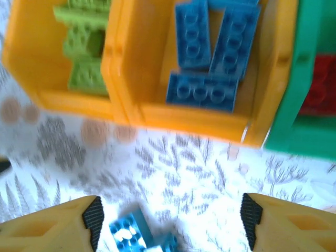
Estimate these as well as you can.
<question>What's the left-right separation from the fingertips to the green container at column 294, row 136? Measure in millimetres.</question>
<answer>89 mm right</answer>
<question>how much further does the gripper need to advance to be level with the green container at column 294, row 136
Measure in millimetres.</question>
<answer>Roughly 59 mm</answer>
